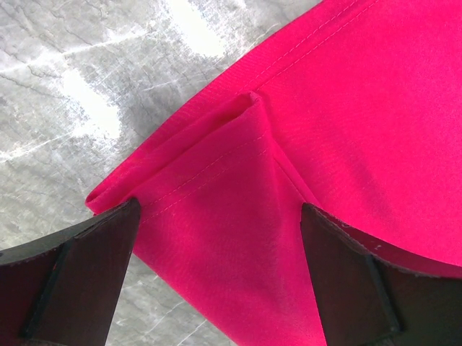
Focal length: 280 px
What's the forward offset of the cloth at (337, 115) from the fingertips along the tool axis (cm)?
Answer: 3.9 centimeters
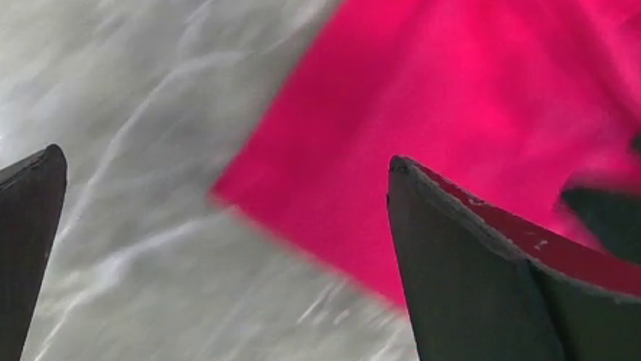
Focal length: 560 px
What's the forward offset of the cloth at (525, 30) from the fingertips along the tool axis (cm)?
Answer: 11.0 centimeters
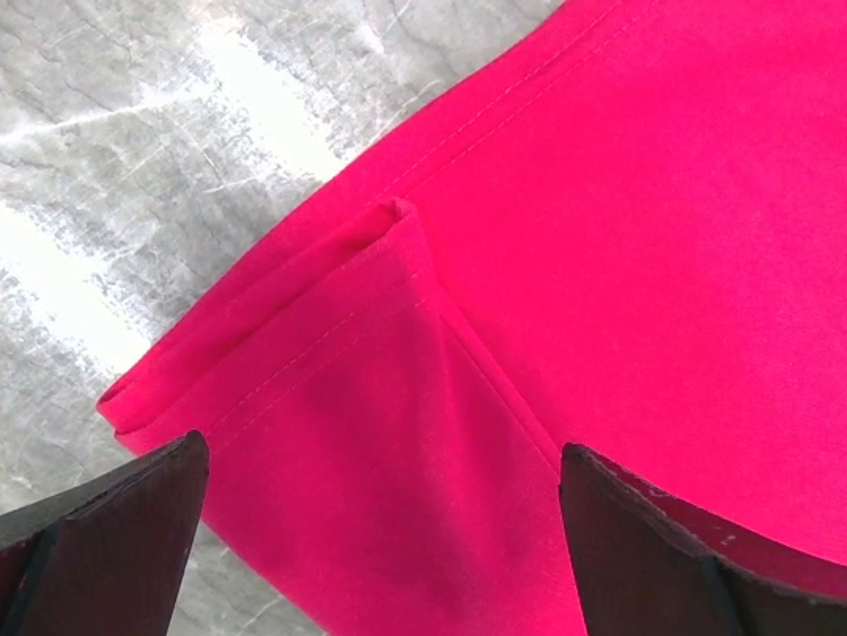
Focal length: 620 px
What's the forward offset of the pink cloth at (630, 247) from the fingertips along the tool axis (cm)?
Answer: 7.6 centimeters
